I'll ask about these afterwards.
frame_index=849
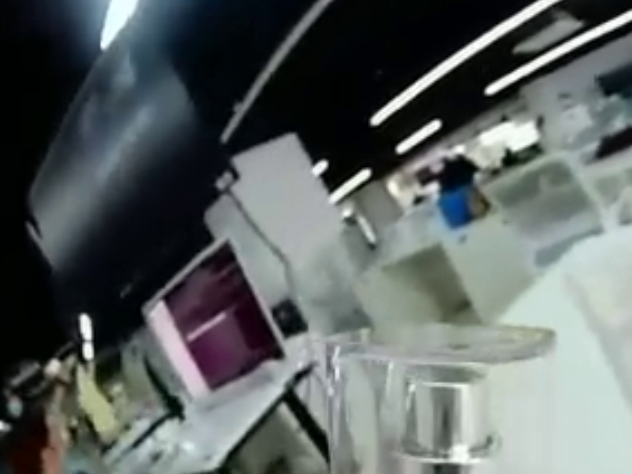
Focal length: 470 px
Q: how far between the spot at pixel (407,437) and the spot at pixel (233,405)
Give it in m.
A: Around 0.77 m, point to point.
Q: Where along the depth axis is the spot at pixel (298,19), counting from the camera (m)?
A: Looks like 3.24 m.
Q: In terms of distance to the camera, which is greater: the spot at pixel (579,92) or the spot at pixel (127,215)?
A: That's the spot at pixel (579,92).
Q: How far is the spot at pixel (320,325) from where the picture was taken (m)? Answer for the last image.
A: That's 4.37 m.
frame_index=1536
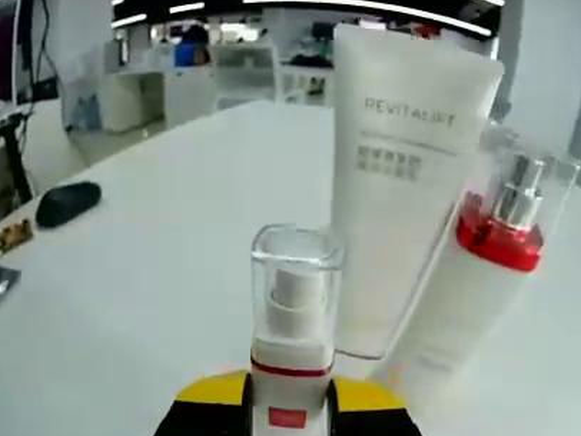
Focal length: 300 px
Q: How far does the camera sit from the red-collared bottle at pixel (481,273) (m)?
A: Depth: 0.10 m.
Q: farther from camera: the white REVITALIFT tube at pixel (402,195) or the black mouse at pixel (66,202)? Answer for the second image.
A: Looks like the black mouse.
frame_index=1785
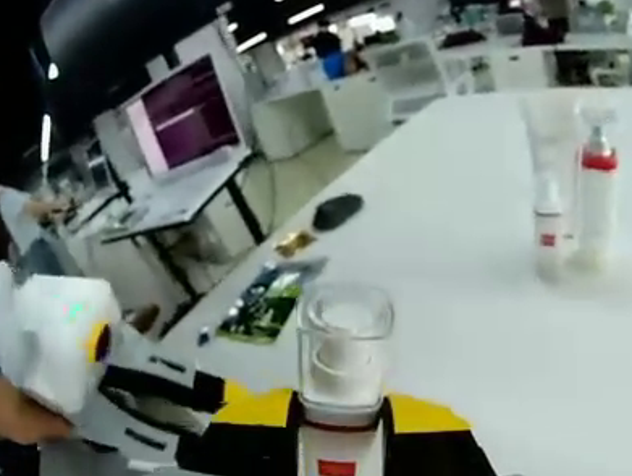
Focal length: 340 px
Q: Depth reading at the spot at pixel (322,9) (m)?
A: The depth is 4.62 m.
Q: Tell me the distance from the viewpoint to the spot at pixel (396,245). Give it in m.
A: Around 0.47 m.
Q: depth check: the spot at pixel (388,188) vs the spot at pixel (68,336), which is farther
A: It's the spot at pixel (388,188).
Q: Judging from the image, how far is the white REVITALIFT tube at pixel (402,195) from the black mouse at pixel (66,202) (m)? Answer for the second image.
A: They're about 0.38 m apart.
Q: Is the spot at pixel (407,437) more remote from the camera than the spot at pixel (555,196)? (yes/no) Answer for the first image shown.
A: no
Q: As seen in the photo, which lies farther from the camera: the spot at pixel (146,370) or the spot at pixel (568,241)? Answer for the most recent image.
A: The spot at pixel (568,241) is the more distant one.
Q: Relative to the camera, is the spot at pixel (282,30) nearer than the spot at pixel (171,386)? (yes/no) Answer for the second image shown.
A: no
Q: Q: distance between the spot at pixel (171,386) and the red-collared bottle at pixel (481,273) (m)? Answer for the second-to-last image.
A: Straight line: 0.18 m.
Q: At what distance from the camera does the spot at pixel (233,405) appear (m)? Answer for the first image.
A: Close to 0.78 m.
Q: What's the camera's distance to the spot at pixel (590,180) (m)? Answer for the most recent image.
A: 0.23 m, roughly.
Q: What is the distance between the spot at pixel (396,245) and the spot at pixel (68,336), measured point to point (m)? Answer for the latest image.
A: Straight line: 0.41 m.
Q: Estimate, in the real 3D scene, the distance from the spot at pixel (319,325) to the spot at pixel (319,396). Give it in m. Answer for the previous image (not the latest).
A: I get 0.03 m.
